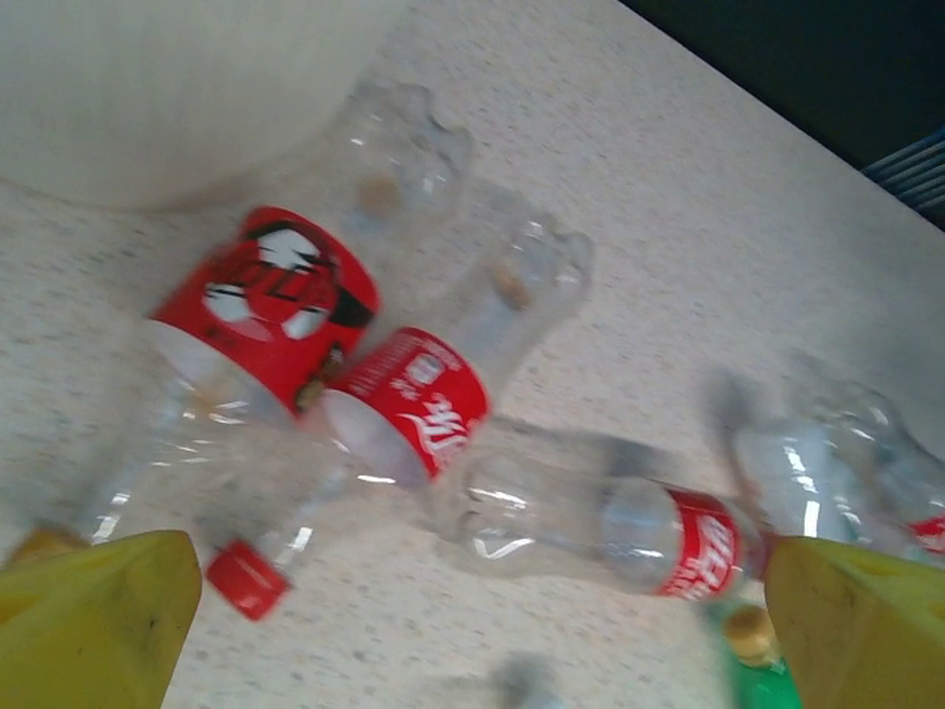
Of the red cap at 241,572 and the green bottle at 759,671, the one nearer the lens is the red cap.
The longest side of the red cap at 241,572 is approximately 28 mm.
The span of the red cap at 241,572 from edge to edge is 19 mm.
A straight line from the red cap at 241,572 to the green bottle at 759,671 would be 306 mm long.
